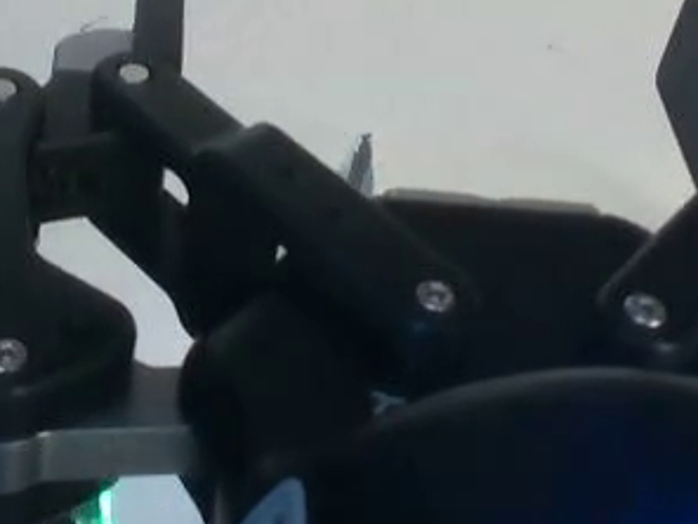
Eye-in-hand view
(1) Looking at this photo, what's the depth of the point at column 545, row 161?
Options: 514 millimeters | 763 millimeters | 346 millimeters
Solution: 763 millimeters
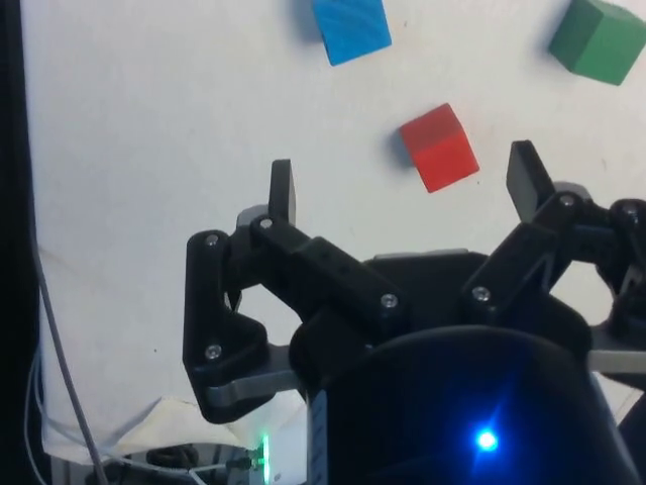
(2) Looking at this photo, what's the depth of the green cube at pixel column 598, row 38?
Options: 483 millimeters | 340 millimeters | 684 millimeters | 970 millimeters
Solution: 483 millimeters
